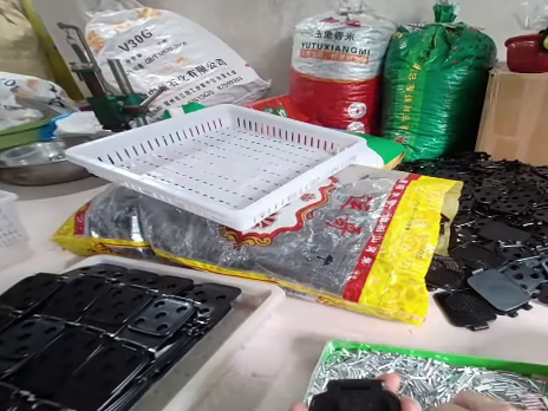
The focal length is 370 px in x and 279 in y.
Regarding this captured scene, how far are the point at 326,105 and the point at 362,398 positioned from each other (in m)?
1.092

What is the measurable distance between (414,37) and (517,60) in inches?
11.81

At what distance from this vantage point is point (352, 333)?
446 mm

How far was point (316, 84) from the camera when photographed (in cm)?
114.2

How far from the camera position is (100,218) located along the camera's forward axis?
664 millimetres

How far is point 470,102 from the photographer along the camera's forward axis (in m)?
0.972

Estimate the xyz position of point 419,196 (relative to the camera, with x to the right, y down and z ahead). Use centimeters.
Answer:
(22.0, -2.0, 53.4)

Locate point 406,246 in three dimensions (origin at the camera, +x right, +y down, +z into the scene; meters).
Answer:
(0.175, 0.071, 0.465)

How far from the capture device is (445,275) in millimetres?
475

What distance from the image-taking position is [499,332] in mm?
401

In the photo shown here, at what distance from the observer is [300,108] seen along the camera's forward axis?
1.175 meters

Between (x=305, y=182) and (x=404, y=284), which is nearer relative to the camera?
(x=404, y=284)

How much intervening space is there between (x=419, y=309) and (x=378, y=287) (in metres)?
0.060

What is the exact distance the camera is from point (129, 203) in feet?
2.117

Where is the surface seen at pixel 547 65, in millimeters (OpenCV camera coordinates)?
(587, -407, 729)

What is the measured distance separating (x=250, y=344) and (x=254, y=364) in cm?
3.6

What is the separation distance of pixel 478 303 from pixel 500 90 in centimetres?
68.6

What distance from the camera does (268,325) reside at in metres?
0.480

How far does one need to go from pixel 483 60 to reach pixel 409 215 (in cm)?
75.8
